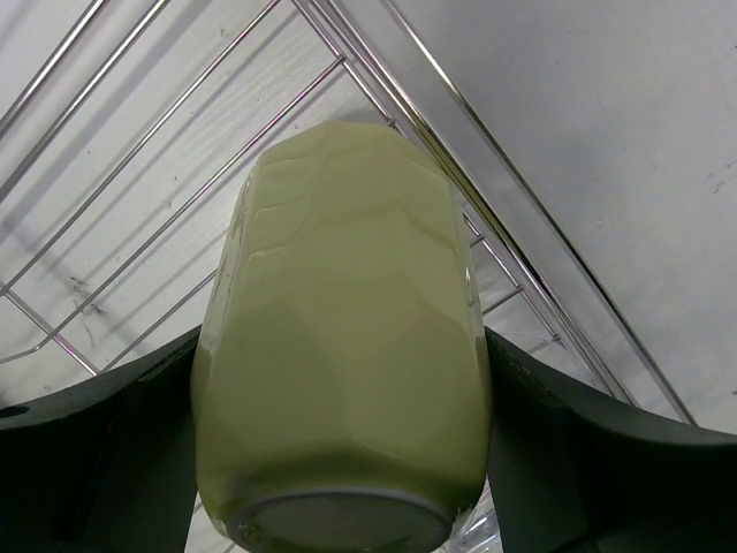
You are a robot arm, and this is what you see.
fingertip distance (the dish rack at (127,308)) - 16 cm
